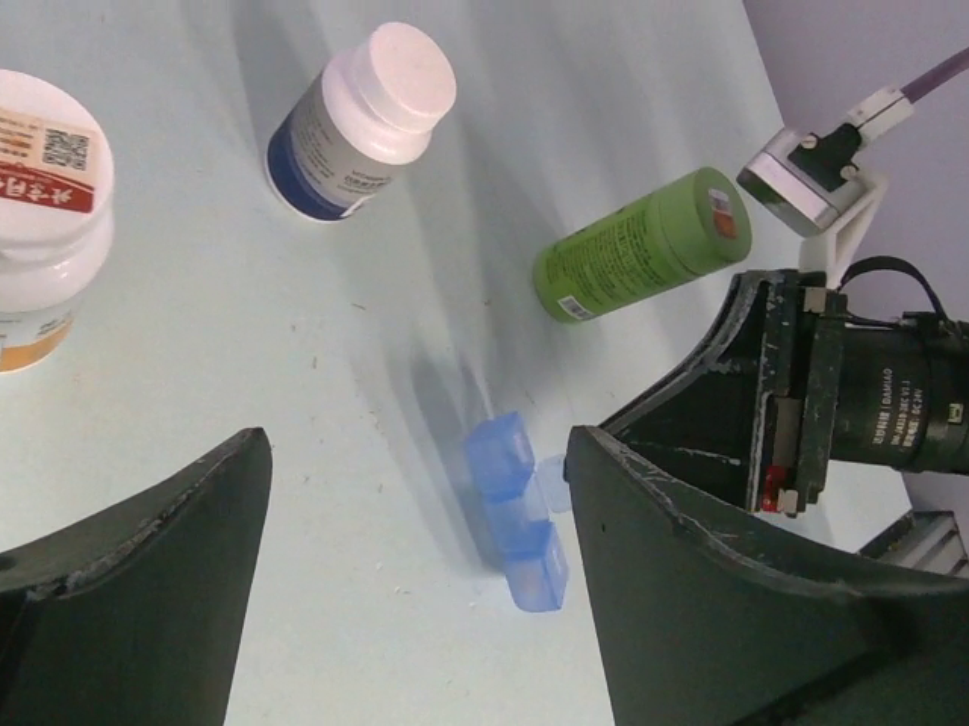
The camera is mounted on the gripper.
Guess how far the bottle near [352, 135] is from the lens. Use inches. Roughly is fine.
~10 in
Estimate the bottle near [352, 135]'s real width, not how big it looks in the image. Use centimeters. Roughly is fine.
~5 cm
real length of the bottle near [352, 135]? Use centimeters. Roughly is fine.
~9 cm
